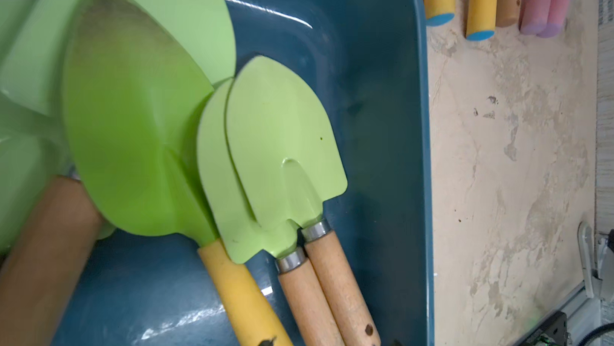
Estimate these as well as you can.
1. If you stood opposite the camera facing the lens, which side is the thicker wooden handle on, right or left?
right
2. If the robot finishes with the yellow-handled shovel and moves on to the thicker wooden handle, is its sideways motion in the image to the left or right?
left
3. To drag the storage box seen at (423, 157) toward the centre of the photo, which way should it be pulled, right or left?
left
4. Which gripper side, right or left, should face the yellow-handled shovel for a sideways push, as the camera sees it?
left
